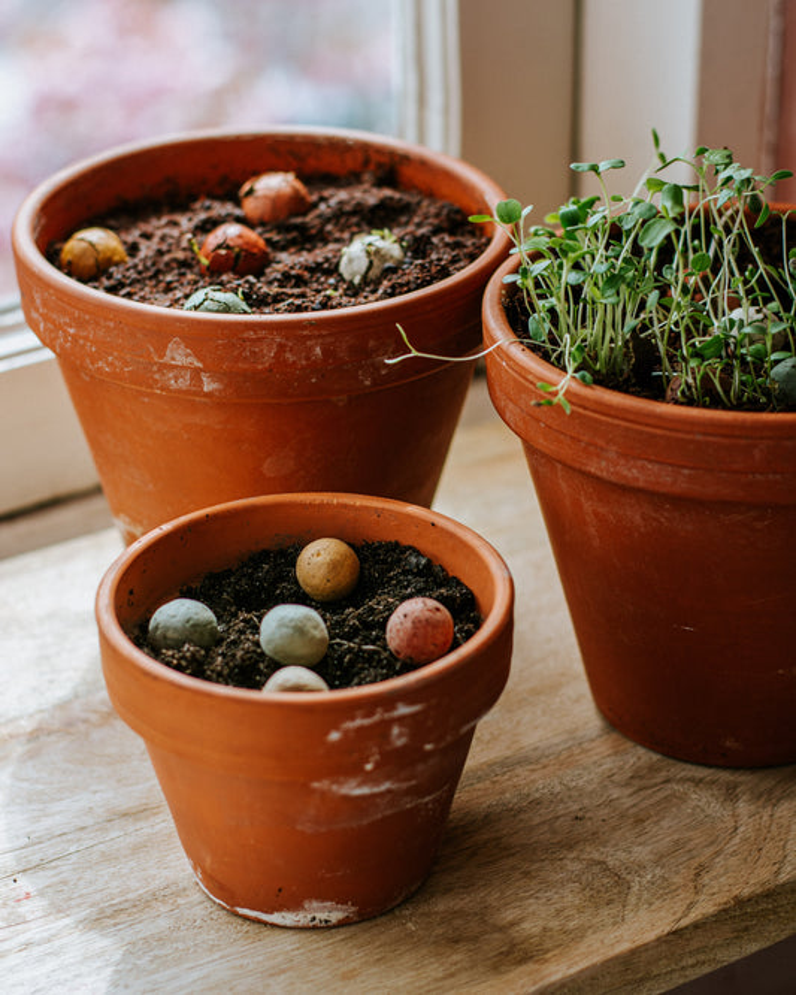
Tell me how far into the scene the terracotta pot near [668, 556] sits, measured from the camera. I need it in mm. I'd say 629mm.
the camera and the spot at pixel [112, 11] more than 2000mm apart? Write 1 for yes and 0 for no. 0
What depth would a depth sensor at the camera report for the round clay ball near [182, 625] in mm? Close to 605mm.
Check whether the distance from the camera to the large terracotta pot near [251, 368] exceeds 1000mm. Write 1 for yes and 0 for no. 0
